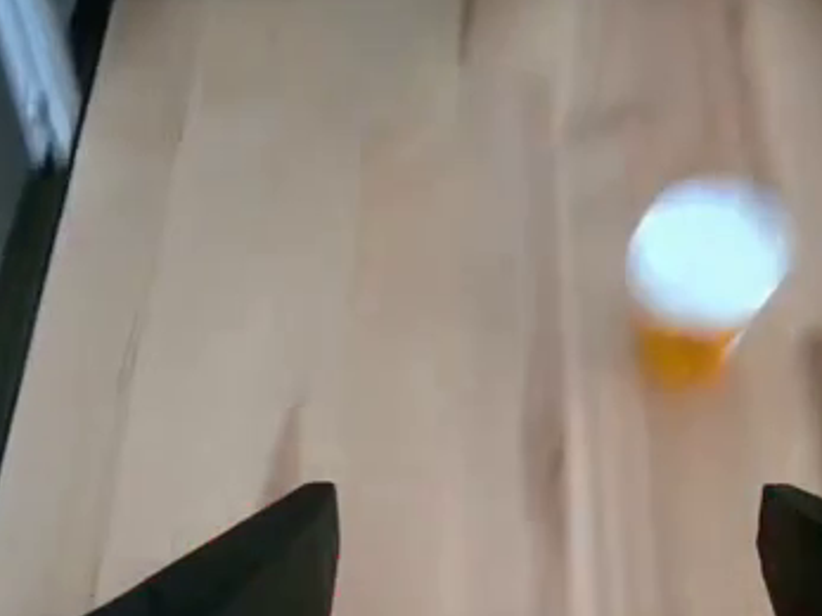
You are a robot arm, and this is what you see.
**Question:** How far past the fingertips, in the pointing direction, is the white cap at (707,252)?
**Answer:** Roughly 13.4 cm

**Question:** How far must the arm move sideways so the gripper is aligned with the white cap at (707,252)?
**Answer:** 5.5 cm to the right

